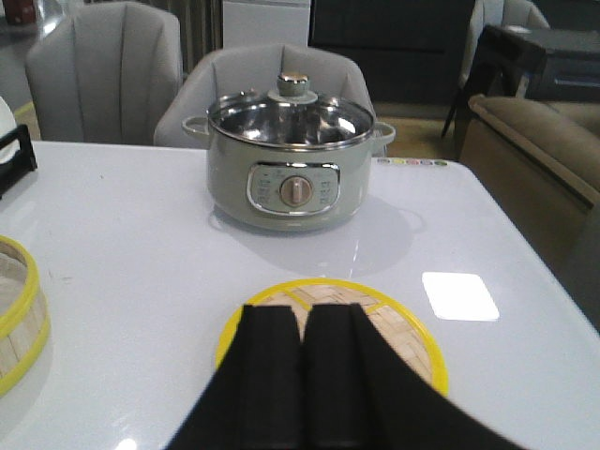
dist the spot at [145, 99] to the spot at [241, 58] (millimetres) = 572
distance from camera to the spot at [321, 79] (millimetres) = 987
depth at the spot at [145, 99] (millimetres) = 1449
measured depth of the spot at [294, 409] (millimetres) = 82
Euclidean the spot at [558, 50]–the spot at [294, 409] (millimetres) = 1889
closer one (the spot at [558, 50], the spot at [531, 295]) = spot at [531, 295]
